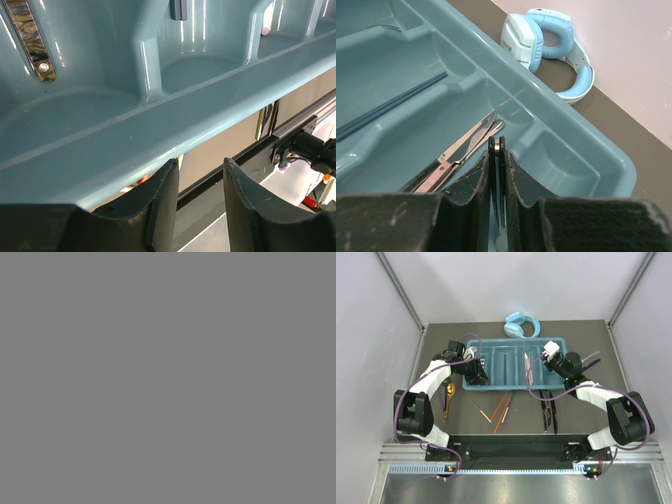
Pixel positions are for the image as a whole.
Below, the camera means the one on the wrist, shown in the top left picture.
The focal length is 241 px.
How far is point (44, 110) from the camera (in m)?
0.168
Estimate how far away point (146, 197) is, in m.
0.087
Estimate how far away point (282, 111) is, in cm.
49.7
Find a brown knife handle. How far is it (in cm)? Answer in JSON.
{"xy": [26, 36], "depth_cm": 14.9}
